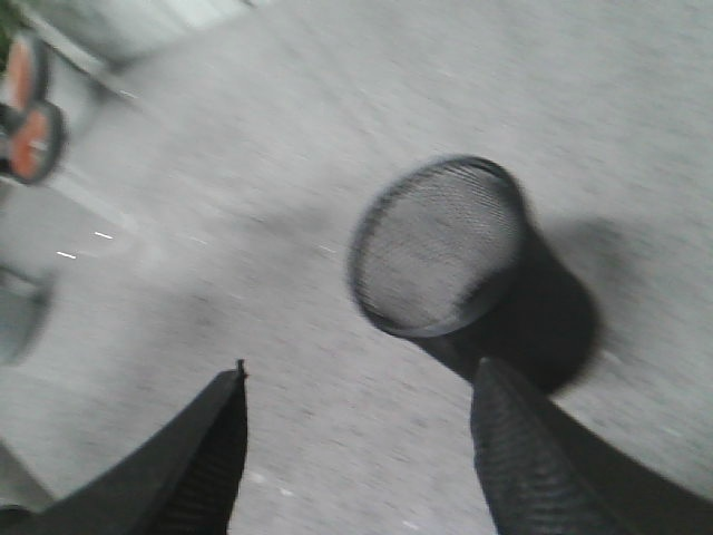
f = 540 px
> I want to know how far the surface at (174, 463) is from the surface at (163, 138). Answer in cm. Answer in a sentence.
I get 76 centimeters.
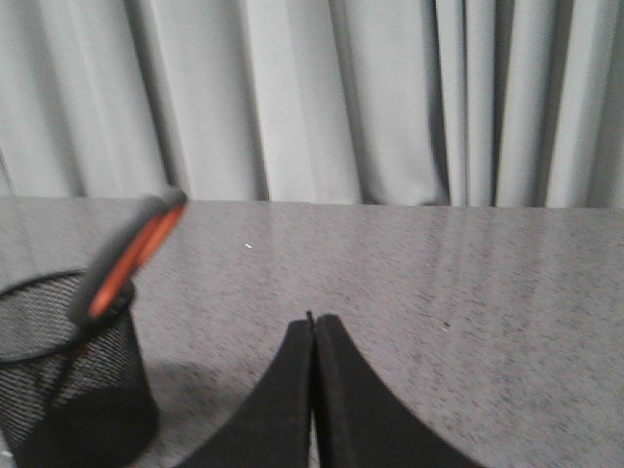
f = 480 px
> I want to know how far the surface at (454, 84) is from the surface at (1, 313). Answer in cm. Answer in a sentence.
I get 50 centimeters.
